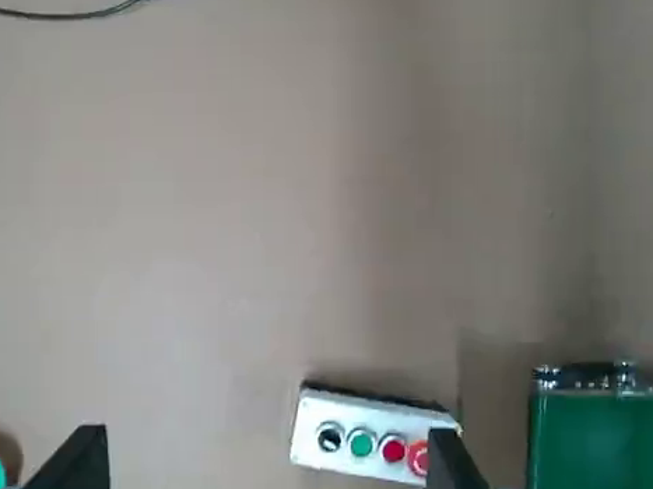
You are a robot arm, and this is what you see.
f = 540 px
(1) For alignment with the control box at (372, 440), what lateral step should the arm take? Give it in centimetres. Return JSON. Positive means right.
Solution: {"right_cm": 7.6}
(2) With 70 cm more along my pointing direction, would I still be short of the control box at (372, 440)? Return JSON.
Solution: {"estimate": false}
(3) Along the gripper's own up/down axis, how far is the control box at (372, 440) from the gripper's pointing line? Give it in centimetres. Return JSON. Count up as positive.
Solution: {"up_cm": -18.2}
